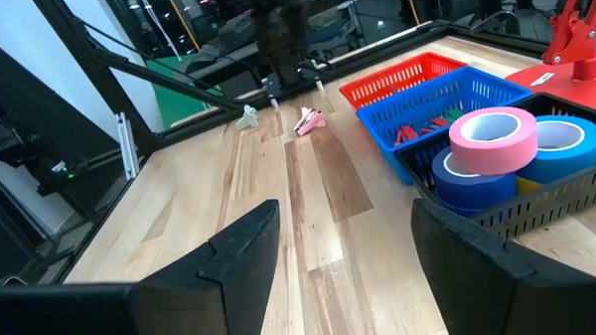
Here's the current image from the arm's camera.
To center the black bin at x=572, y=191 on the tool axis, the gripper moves 6 inches to the right and 2 inches down.
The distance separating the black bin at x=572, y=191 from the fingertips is 8 inches.
